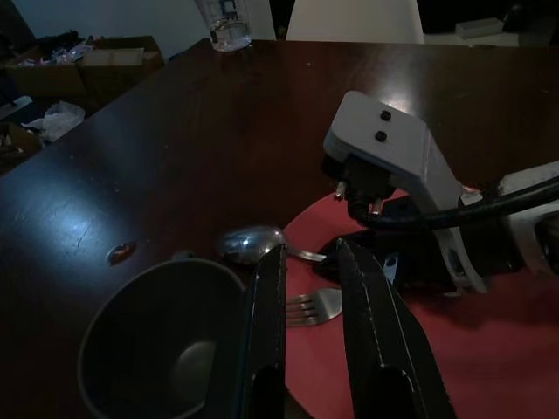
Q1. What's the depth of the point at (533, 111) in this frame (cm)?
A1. 41.6cm

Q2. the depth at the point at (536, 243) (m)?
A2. 0.179m

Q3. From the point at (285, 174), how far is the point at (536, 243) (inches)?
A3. 10.5in

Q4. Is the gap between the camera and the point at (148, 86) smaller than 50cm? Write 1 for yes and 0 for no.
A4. 0

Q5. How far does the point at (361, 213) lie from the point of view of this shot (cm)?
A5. 18.1cm

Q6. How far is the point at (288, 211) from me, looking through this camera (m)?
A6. 0.363m

